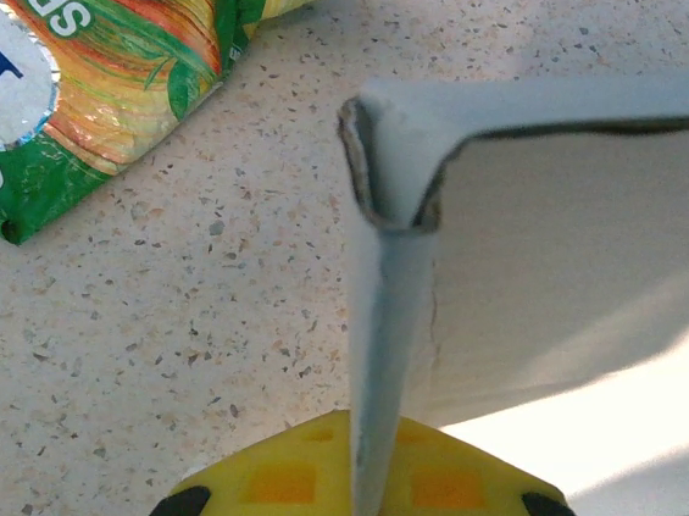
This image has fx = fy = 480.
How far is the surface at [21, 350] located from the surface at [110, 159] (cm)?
5.7 cm
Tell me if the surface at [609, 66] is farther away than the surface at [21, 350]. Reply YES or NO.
YES
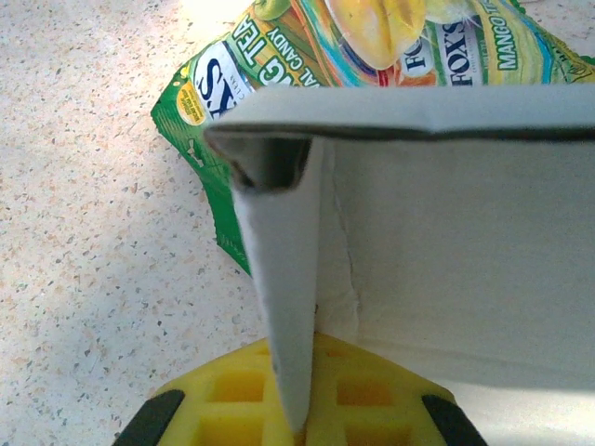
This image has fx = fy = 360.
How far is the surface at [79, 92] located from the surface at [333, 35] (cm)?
17.7 cm
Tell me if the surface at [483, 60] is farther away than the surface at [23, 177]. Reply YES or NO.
NO
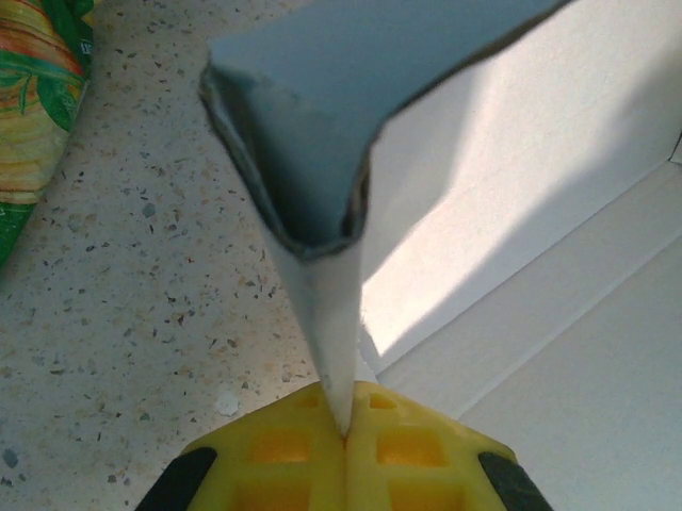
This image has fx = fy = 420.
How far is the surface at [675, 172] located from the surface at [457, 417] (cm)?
15.0 cm
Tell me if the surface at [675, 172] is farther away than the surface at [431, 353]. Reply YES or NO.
YES
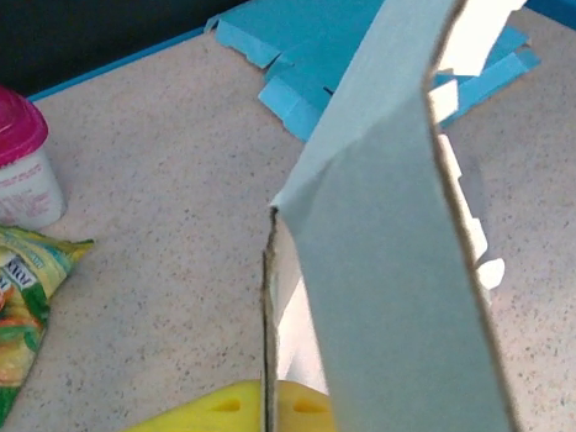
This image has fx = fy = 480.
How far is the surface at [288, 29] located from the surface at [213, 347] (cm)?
39.5 cm
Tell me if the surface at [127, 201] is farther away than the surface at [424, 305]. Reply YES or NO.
YES
